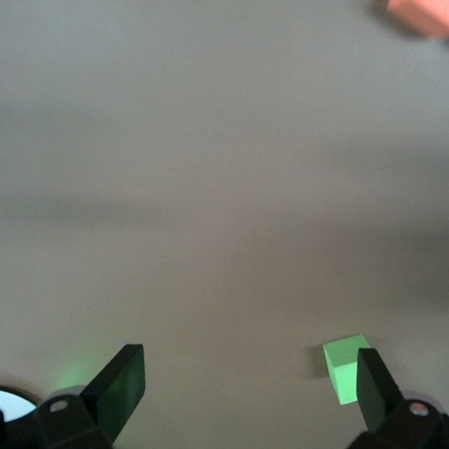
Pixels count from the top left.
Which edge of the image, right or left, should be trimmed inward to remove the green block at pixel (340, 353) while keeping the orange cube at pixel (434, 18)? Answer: left
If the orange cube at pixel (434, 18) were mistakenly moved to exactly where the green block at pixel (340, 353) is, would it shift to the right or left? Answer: left
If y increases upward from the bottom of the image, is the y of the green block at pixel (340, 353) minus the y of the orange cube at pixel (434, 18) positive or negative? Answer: negative
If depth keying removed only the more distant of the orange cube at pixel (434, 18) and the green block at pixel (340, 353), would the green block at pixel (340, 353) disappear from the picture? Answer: yes
